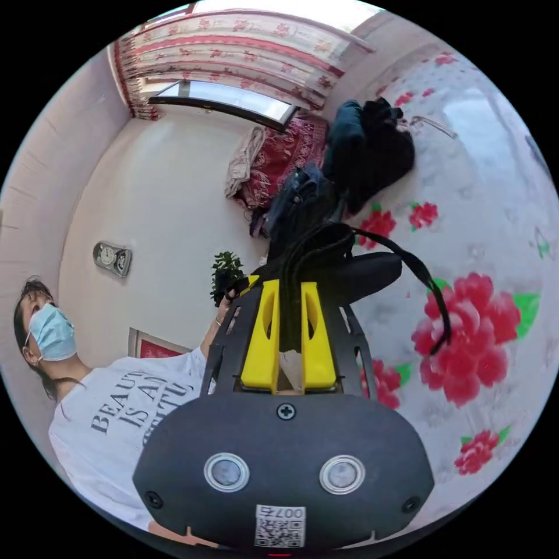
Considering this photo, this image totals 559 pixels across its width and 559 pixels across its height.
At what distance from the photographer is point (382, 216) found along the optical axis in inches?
17.90

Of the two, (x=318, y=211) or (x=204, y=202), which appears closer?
(x=318, y=211)

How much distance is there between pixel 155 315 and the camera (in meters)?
1.505

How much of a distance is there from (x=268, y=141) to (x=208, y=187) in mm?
800

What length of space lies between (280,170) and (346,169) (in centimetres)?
101.0

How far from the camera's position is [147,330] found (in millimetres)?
1494

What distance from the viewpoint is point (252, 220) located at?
1532 mm

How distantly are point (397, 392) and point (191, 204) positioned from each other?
2.030 m

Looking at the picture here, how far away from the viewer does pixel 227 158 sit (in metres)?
1.507

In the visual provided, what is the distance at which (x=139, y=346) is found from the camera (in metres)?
1.762

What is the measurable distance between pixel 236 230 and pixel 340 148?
1436mm

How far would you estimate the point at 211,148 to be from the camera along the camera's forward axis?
1.436 m

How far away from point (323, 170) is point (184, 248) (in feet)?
5.027

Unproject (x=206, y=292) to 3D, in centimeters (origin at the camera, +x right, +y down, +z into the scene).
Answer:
(-76.2, 7.8, 163.3)

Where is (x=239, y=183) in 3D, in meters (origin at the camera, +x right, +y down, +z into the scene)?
(-0.360, -0.916, 1.303)

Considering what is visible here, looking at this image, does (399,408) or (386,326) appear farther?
(386,326)

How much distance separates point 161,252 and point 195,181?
852 mm

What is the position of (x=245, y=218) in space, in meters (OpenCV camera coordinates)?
(-0.357, -0.710, 1.664)

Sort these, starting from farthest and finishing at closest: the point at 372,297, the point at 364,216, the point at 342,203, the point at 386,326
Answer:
the point at 342,203
the point at 364,216
the point at 372,297
the point at 386,326

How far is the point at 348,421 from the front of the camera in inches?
1.56

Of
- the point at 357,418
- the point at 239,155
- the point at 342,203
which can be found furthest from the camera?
the point at 239,155

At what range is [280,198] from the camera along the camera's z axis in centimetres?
72.8

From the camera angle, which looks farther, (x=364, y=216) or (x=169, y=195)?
(x=169, y=195)
